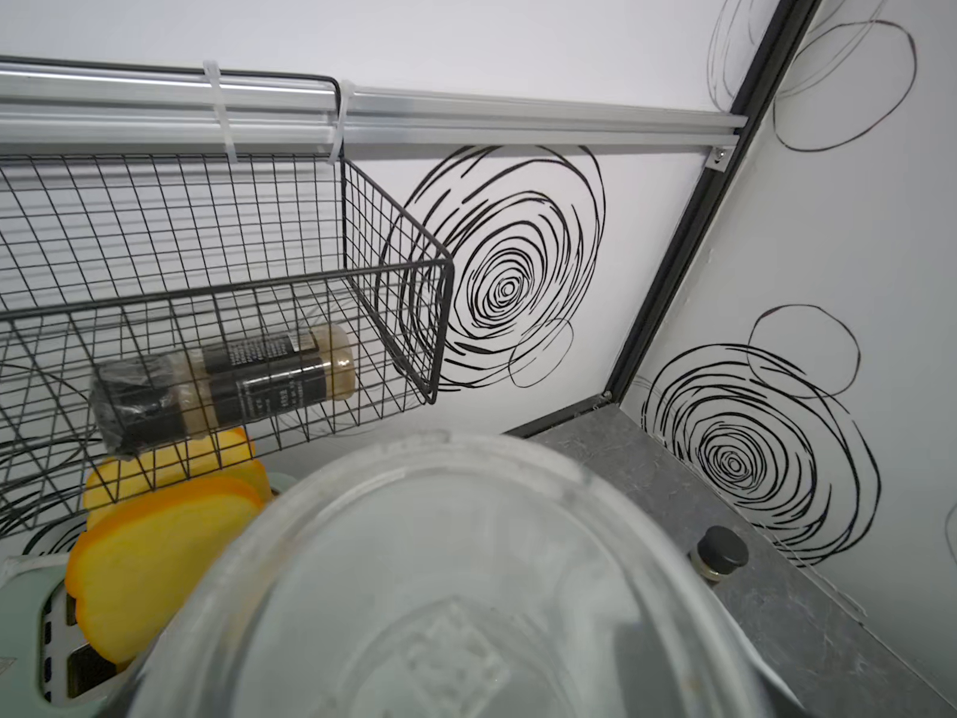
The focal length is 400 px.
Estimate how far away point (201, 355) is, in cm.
18.0
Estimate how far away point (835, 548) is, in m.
0.530
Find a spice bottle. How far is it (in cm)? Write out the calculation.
Location: (225, 385)
Endpoints: (211, 344), (234, 426)
Size in pixels = sqrt((234 - 211)**2 + (426 - 344)**2) = 85 px
True size ~ 3.7 cm
Distance from the camera = focal length * true size / size in pixels = 400 * 3.7 / 85 = 17.4 cm
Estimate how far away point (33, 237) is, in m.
0.226
